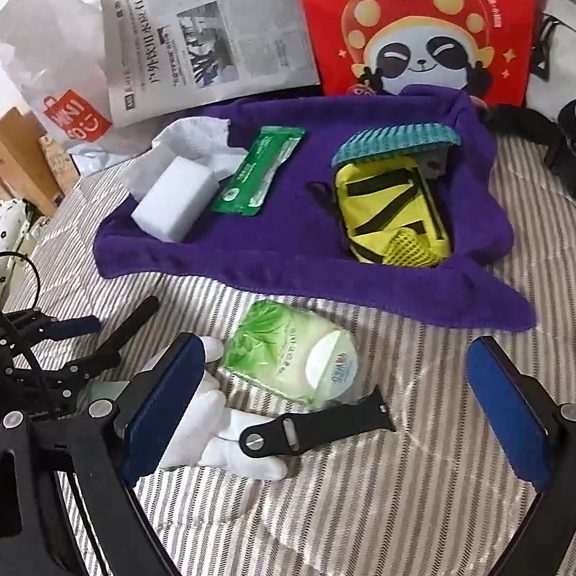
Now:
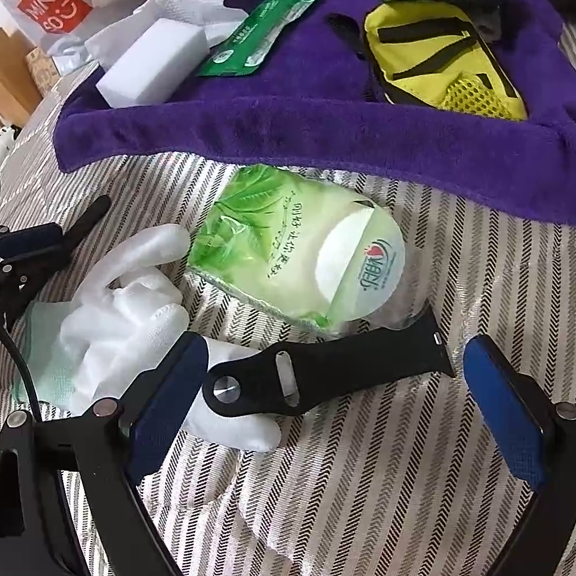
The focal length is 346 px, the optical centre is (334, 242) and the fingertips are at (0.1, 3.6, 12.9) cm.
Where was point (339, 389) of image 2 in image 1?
[323, 440]
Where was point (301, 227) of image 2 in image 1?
[296, 344]
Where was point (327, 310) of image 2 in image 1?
[313, 394]
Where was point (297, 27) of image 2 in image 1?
[287, 169]
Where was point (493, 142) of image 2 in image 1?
[417, 284]
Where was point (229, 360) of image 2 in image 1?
[255, 424]
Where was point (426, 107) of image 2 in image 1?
[374, 261]
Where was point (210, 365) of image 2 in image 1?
[242, 427]
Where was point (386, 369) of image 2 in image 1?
[352, 427]
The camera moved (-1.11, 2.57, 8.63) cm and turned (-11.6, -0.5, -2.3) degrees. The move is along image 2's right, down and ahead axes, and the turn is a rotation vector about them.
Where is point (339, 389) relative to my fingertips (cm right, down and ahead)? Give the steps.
In image 1: (323, 440)
Lens distortion: too large to triangulate
Depth: about 11.7 cm
Right of the camera: about 0.2 cm
Down from the camera: about 5.3 cm
From the fingertips = (right, down, depth) - fingertips = (0.2, 5.3, 11.7) - (0.1, 3.6, 12.9) = (0.1, 1.7, -1.2) cm
Would closing now pinch that exact spot? maybe
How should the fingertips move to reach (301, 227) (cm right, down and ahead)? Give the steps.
In image 1: (296, 344)
Lens distortion: too large to triangulate
Depth: about 13.5 cm
Right of the camera = (x - centre x) * depth / focal length = (301 - 334) * 13.5 / 346 = -1.3 cm
Down from the camera = (y - centre y) * depth / focal length = (227 - 242) * 13.5 / 346 = -0.6 cm
From the fingertips = (right, down, depth) - fingertips = (-1.3, -0.6, 13.5) - (0.1, 3.6, 12.9) = (-1.4, -4.2, 0.6) cm
Would closing now pinch that exact spot? no
